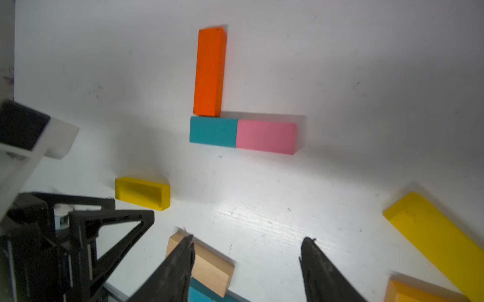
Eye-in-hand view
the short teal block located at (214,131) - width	3 cm.
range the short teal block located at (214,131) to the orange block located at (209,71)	6 cm.
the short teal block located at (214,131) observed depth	18 cm.
